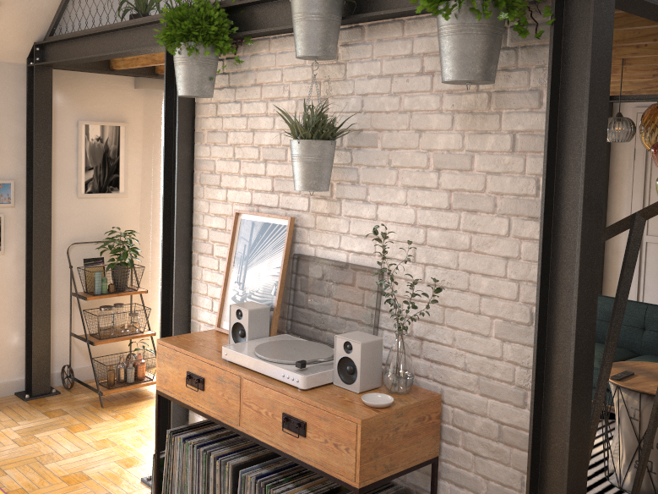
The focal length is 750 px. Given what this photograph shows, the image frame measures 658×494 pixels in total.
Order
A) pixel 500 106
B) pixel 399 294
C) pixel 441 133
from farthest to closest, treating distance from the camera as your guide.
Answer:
pixel 399 294, pixel 441 133, pixel 500 106

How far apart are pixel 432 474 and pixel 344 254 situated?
3.00 ft

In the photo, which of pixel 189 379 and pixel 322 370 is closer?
pixel 322 370

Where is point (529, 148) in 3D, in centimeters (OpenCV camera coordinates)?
(66, -33, 248)

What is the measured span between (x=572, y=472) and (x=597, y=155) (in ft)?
3.22

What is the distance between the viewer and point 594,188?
2305mm

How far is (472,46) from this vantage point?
2.32m

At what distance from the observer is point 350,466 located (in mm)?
2539

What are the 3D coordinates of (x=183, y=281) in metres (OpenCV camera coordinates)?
(-0.77, 0.18, 3.95)

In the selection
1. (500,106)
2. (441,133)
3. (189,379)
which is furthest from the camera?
(189,379)

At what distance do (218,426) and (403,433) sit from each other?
113 centimetres

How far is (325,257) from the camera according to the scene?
10.6 ft

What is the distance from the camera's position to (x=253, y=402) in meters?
2.89

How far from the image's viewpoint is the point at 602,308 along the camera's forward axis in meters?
5.81

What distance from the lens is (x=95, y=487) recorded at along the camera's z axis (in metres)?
4.04

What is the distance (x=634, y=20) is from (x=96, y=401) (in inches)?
165

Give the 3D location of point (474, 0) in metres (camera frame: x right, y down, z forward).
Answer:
(0.44, -0.75, 2.24)

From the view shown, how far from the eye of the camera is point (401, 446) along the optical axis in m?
2.65

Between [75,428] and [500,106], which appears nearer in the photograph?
[500,106]

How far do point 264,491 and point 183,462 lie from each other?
0.55 metres

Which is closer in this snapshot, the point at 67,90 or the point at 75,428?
the point at 75,428

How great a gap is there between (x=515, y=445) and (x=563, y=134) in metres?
1.06

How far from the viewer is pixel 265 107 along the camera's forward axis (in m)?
3.44
